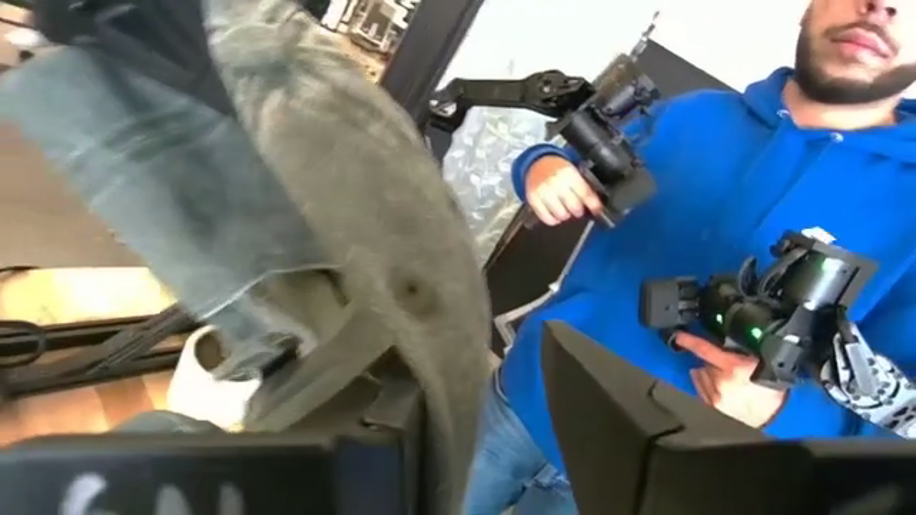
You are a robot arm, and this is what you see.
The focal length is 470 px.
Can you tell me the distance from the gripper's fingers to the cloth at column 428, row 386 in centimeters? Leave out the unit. 3.6
